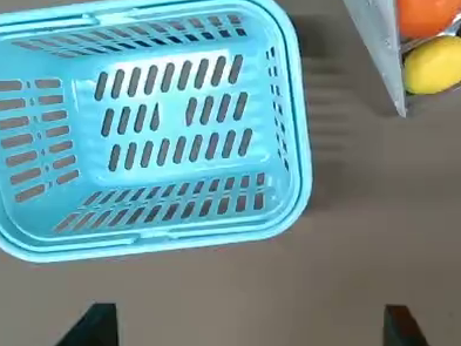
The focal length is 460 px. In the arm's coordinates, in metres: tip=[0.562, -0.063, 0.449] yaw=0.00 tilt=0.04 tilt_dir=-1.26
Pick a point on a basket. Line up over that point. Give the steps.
Basket: pixel (293, 112)
Where the gripper would land: (272, 146)
Gap right in the image ≈ 0.023 m
Gap up in the image ≈ 0.053 m
Image right, in the arm's axes = (cos(yaw), sin(yaw)) = (cos(0.00), sin(0.00)) = (1.000, 0.000)
Image up, in the arm's axes = (-sin(yaw), cos(yaw)) = (0.000, 1.000)
Move = gap right × image right + gap up × image up = 0.023 × (1.000, 0.000) + 0.053 × (0.000, 1.000) = (0.023, 0.053) m
Goal = tip + move = (0.562, -0.063) + (0.023, 0.053) = (0.585, -0.010) m
Distance to move = √(0.023² + 0.053²) = 0.058 m
Lined up before the move (within 0.02 m)? 0.058 ≥ 0.02, so no
